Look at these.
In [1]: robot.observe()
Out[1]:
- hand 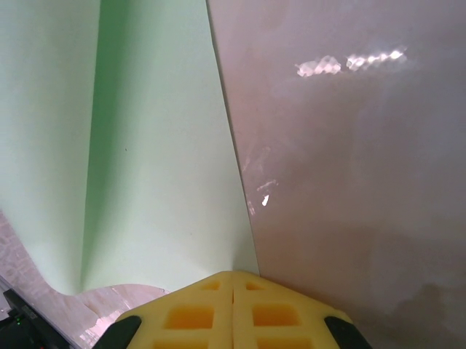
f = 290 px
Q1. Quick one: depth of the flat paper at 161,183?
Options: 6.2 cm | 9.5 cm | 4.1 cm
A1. 9.5 cm

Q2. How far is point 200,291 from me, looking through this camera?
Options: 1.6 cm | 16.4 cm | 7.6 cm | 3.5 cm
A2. 7.6 cm

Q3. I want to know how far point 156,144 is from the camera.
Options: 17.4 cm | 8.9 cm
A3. 8.9 cm

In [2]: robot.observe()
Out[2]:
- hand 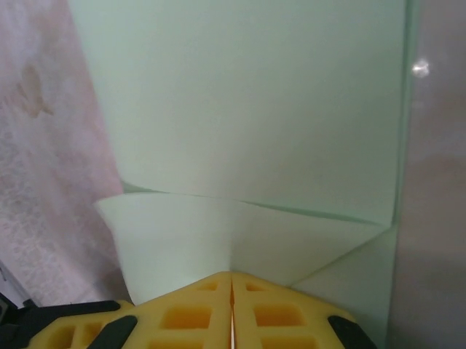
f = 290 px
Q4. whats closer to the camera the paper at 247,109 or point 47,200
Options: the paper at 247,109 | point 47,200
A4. the paper at 247,109

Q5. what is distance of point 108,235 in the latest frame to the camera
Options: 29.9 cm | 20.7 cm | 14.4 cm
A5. 14.4 cm

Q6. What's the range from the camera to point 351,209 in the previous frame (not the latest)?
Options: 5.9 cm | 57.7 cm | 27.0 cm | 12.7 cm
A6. 5.9 cm

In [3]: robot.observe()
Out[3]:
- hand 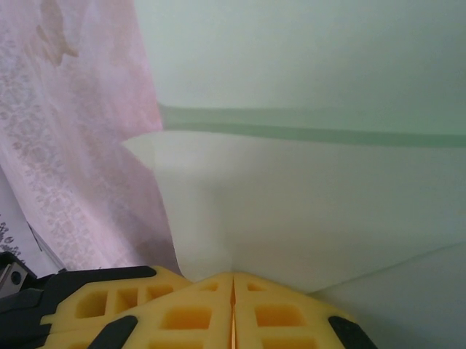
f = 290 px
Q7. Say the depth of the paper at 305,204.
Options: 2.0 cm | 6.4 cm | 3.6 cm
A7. 6.4 cm

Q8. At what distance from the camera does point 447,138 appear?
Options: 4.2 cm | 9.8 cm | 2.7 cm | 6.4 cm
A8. 4.2 cm

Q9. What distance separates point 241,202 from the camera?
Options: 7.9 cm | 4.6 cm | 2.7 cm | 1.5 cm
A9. 7.9 cm

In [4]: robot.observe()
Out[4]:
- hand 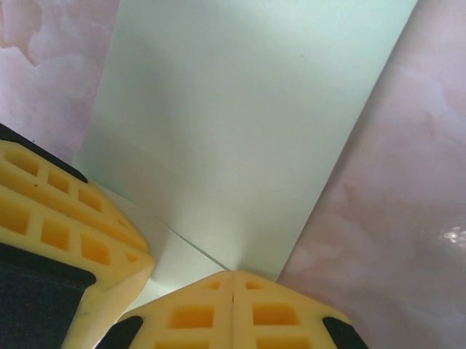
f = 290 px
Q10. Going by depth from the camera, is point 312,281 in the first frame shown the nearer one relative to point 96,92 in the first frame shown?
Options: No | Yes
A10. Yes

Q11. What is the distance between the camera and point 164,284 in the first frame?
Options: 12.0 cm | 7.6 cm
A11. 12.0 cm

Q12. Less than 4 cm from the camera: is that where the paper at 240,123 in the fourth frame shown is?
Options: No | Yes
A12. No

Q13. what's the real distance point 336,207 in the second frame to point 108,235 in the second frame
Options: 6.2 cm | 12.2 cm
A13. 12.2 cm

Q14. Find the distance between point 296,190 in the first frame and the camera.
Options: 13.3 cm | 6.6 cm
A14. 6.6 cm

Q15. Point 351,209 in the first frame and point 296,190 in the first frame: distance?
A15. 1.3 cm

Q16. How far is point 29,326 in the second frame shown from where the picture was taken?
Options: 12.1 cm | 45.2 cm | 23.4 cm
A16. 12.1 cm

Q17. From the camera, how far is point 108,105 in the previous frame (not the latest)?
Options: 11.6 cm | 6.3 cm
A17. 11.6 cm

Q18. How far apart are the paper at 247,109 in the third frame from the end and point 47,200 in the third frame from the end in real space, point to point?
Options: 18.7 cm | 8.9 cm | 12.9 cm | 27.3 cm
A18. 18.7 cm

